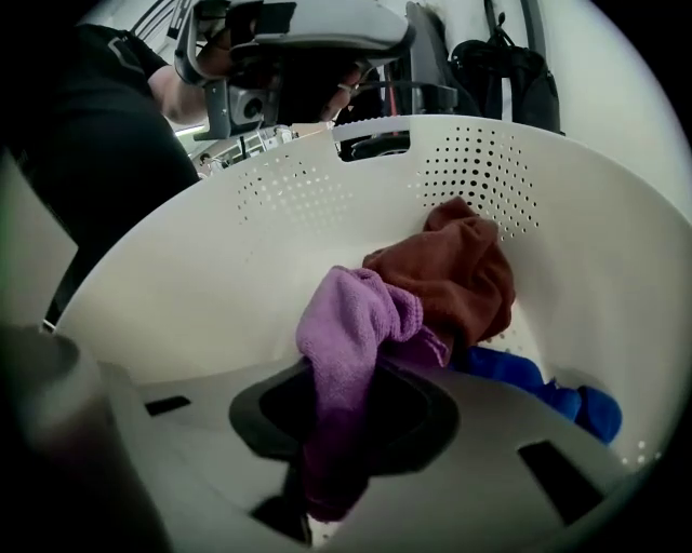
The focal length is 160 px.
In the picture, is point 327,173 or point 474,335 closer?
point 474,335

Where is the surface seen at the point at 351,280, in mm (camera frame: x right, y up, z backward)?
(5, -4, -104)

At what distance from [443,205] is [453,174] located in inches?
1.37

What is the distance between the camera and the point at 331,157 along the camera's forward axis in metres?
0.14

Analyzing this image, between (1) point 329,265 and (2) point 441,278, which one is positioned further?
(1) point 329,265

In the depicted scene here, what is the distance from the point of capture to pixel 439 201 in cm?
15.4

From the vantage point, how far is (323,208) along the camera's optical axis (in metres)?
0.17

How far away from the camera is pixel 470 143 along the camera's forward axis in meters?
0.11

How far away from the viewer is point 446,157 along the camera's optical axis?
12.5 centimetres

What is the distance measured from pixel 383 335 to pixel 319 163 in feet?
0.53

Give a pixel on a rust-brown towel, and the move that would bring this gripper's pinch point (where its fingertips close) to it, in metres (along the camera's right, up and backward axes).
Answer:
[460, 270], offset (0.094, 0.055, -0.002)

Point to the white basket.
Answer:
[249, 216]

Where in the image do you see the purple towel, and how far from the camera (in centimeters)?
[351, 324], 9.3 centimeters

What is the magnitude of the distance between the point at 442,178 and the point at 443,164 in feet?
0.05

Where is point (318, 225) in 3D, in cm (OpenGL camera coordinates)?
(-3.1, 5.7, -18.3)

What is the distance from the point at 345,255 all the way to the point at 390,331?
0.374 feet

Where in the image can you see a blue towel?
(546, 394)

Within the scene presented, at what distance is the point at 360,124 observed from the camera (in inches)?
4.46

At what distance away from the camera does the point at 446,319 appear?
9.5cm

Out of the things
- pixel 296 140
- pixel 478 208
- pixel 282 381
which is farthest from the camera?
pixel 478 208

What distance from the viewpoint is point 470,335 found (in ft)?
0.29
